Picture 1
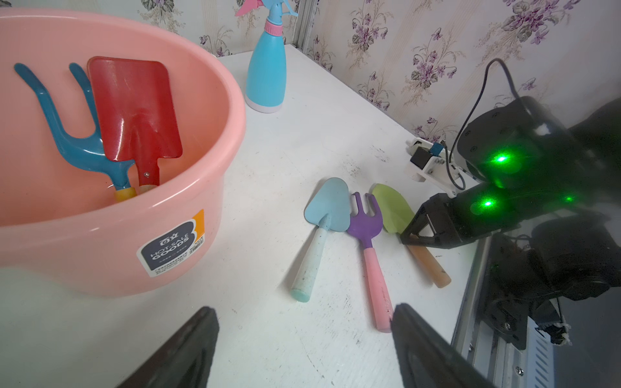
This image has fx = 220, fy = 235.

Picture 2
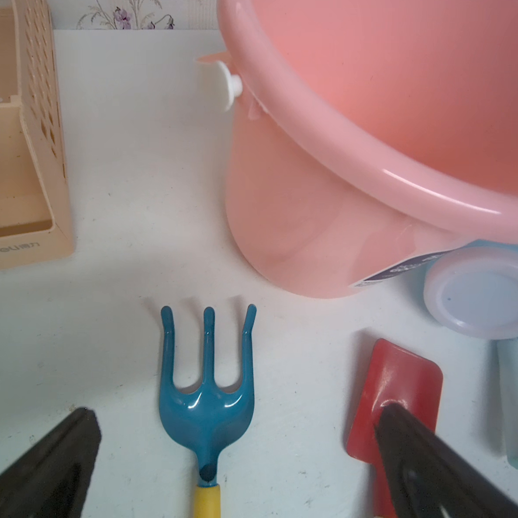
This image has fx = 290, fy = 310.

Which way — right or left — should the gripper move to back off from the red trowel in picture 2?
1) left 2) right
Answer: 1)
